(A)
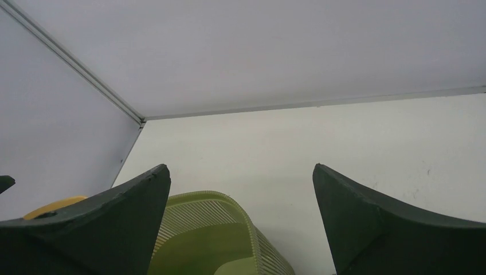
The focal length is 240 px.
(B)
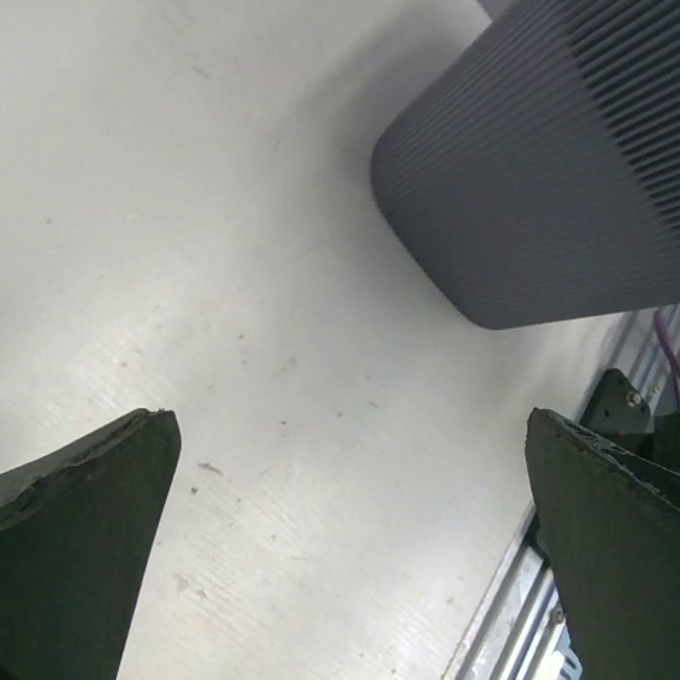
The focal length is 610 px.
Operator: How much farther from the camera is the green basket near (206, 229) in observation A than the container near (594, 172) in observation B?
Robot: 69 millimeters
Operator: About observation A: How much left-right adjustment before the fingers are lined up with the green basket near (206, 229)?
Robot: 61 millimeters to the left
